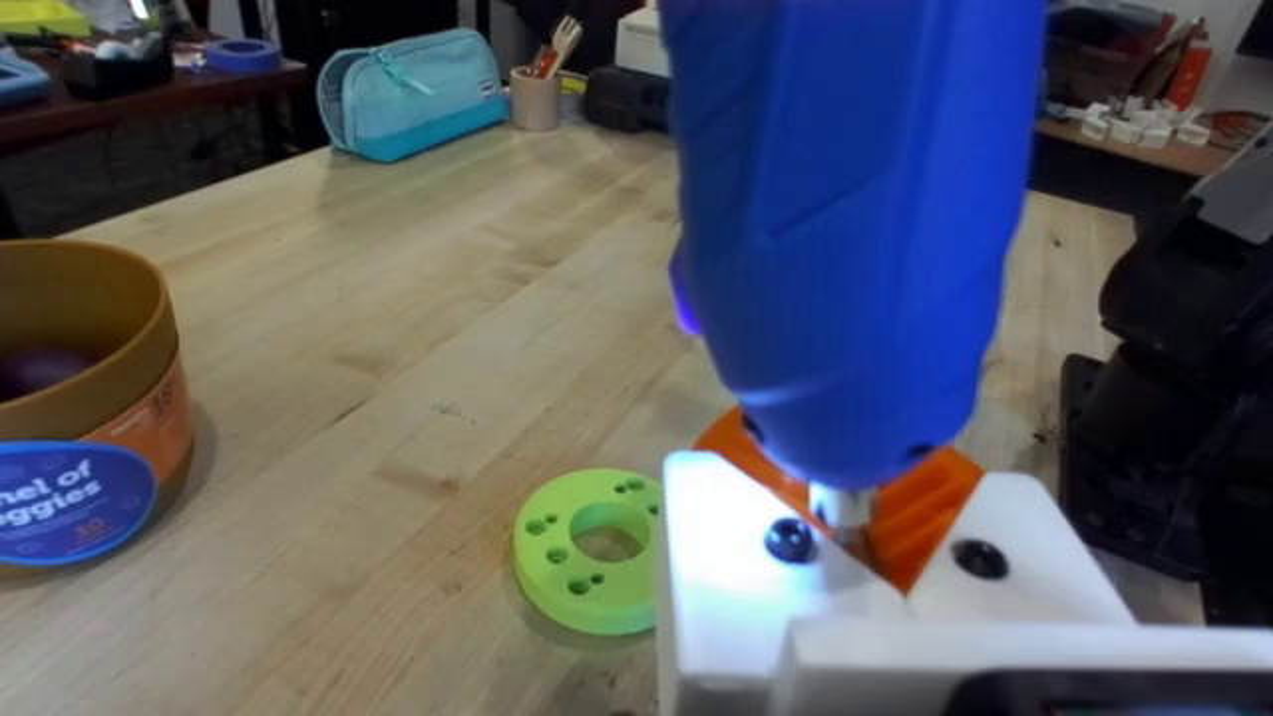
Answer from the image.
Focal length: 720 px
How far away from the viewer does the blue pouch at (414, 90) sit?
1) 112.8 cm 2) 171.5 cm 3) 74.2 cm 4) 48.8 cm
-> 3)
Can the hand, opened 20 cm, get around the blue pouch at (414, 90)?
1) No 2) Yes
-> 2)
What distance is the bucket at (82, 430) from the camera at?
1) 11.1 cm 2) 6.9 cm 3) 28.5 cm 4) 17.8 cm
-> 3)
